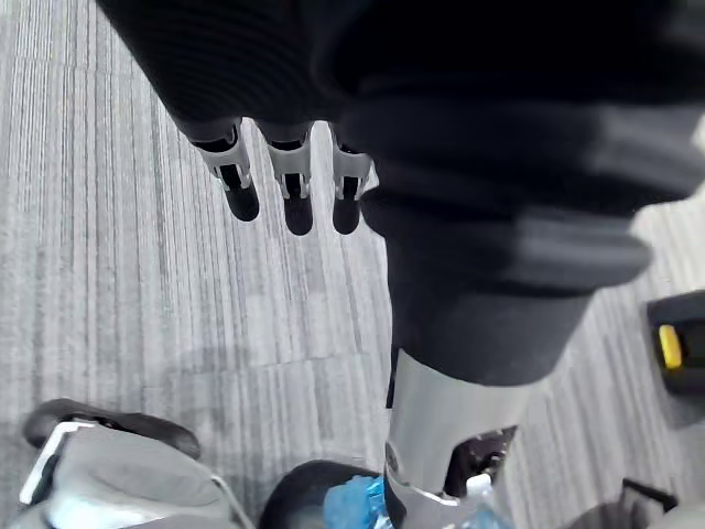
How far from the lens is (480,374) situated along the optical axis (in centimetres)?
6.9

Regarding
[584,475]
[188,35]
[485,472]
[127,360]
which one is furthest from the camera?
[584,475]

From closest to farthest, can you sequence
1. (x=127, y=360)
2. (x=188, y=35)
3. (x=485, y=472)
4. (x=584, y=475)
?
1. (x=188, y=35)
2. (x=485, y=472)
3. (x=127, y=360)
4. (x=584, y=475)

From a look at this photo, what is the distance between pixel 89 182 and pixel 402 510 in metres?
0.533

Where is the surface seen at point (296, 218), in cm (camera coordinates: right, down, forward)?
(-3.5, -3.0, 18.0)

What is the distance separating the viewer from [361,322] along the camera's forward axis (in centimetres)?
55.9

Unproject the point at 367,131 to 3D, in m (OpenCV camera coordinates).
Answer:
(0.001, -0.026, 0.061)

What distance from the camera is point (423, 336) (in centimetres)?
7.0

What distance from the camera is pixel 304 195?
6.65 inches

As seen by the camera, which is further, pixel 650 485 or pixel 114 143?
pixel 650 485

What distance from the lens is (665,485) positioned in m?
0.894

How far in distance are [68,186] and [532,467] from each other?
2.980 feet

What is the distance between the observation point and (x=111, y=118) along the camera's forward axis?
18.22 inches

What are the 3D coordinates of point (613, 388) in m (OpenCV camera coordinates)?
(0.649, 0.293, 0.862)

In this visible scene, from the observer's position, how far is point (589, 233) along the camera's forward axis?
55 mm

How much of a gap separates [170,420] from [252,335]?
0.140 m

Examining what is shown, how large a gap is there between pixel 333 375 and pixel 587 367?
681 mm

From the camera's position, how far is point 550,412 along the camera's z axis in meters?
0.730

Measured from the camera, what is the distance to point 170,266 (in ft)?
1.498

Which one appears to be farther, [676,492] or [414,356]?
[676,492]

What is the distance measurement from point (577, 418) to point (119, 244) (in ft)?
3.135

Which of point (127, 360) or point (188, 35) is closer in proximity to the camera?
point (188, 35)

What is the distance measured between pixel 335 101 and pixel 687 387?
151.7 centimetres
